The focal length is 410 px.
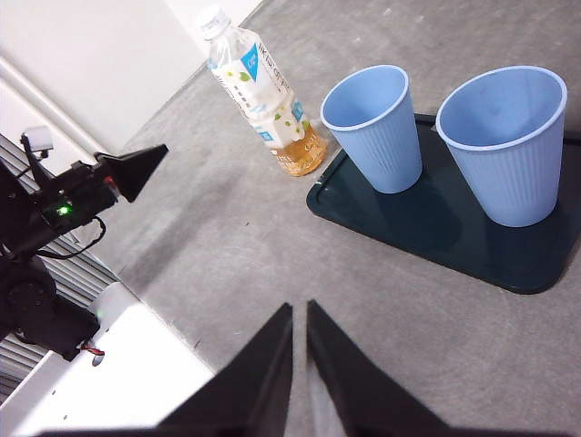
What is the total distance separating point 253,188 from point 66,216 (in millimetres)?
225

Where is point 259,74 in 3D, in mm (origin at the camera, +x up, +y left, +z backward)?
(144, 30, -411)

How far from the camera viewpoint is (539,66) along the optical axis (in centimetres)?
43.3

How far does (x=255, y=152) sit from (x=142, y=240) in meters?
0.212

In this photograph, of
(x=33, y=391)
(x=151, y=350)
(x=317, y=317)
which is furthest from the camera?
(x=33, y=391)

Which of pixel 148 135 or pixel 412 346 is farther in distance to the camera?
pixel 148 135

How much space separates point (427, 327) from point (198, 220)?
353 mm

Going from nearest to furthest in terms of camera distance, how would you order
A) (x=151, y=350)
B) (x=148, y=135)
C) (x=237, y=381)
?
(x=237, y=381), (x=151, y=350), (x=148, y=135)

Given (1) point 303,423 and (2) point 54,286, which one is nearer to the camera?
(1) point 303,423

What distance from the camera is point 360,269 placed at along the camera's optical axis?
395 millimetres

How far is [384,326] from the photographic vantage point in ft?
1.145

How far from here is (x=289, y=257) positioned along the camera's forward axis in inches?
17.73

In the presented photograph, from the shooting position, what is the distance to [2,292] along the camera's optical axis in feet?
1.395

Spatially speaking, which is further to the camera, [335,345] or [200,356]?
[200,356]

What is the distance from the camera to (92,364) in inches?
19.89

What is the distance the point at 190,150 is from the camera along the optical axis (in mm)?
707

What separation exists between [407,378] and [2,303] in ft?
1.327

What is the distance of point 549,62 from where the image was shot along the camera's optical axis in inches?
16.87

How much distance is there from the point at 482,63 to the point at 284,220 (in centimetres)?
29.5

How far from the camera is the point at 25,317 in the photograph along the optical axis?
449mm

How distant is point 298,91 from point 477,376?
48.7 cm

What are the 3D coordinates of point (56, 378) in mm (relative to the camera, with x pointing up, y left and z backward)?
(-201, 295, -524)

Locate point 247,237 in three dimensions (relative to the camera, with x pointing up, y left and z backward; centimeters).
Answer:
(-2.4, 5.3, -50.4)
